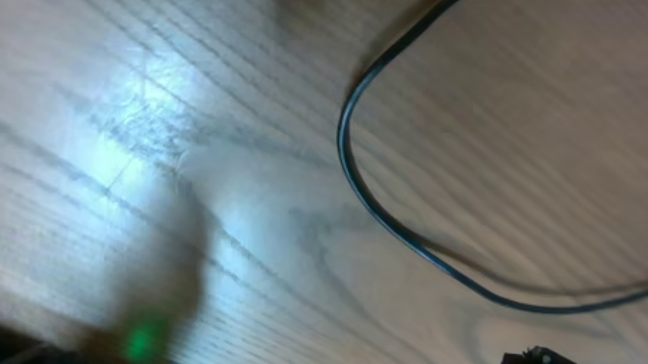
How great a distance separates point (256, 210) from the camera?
235mm

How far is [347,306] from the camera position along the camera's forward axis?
0.878 ft

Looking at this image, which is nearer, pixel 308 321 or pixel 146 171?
pixel 146 171

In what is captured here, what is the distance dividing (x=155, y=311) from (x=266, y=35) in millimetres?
165

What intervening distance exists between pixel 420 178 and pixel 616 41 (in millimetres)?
100

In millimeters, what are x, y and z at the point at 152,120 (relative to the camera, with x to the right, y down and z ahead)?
(-78, -28, 210)

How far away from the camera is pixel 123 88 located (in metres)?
0.203

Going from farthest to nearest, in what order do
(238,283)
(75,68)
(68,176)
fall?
(238,283)
(68,176)
(75,68)

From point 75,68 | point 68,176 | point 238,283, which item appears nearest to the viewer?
point 75,68

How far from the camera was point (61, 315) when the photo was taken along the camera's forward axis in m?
0.256

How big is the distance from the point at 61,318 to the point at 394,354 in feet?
0.657

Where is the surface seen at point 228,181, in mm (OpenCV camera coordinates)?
(-47, 0, 227)

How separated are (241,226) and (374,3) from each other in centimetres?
12.1

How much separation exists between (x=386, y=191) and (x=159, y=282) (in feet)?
0.434

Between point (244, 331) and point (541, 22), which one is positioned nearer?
point (541, 22)

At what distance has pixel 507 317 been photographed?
28.0 cm

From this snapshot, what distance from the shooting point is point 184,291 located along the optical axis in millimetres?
255

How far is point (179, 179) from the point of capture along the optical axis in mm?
224

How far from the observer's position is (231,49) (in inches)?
7.87

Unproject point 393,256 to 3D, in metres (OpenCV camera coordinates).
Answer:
(0.037, 0.040, 0.254)

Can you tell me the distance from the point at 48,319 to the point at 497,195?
25.8cm

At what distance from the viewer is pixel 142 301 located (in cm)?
25.6

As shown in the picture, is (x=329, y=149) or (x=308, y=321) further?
(x=308, y=321)
